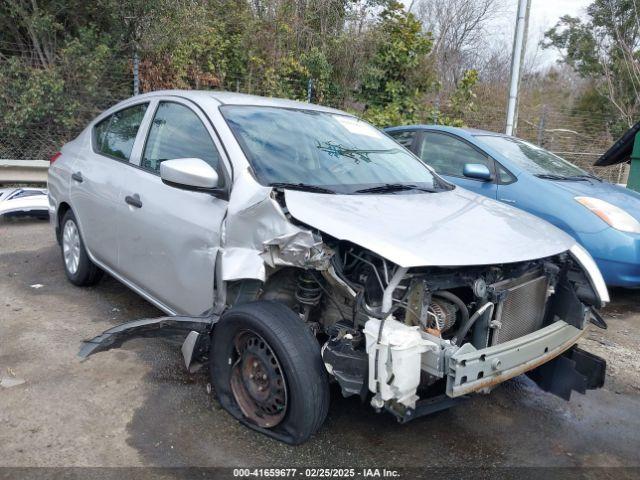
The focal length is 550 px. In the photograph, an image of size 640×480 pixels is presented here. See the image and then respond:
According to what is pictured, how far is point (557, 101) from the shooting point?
98.3 ft

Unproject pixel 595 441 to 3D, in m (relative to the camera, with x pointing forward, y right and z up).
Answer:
(3.00, 1.49, -1.09)

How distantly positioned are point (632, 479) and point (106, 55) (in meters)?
9.33

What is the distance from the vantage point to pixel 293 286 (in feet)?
9.61

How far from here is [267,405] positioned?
273cm

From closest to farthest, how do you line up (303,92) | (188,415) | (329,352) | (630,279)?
(329,352)
(188,415)
(630,279)
(303,92)

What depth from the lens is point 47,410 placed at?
2953 millimetres

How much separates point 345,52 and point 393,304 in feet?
34.0

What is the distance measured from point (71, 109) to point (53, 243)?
3715 mm

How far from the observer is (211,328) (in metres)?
2.93

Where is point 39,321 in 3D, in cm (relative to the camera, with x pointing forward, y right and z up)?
(412, -209, -61)

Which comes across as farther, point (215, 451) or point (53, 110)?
point (53, 110)

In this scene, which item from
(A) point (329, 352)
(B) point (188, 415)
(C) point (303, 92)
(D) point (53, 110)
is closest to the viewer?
(A) point (329, 352)

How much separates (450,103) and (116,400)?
11043mm

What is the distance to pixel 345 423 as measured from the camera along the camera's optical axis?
9.80 ft

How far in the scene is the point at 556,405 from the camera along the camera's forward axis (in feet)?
11.1

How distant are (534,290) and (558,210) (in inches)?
91.7

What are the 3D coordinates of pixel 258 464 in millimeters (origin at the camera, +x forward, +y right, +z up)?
(2582, -286, -1045)

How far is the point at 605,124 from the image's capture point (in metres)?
17.8

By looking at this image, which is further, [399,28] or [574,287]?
[399,28]

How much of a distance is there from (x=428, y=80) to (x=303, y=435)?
1084 cm

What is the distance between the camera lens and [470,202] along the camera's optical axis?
3.32 meters

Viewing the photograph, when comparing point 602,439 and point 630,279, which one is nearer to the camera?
point 602,439
